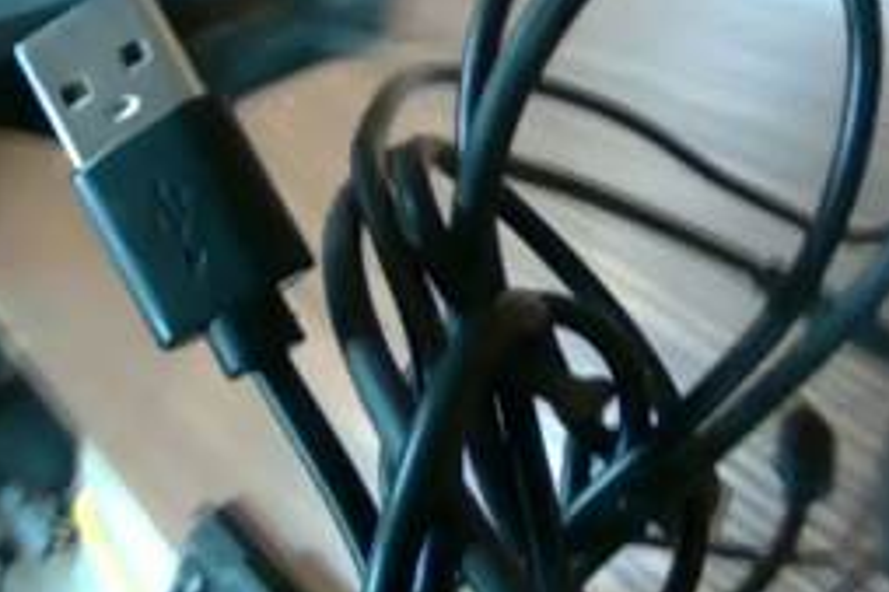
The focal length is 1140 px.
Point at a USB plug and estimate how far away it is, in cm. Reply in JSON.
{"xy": [176, 187], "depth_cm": 10.6}
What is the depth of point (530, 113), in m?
0.46
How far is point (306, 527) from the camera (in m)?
0.55
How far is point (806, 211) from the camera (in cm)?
36.6
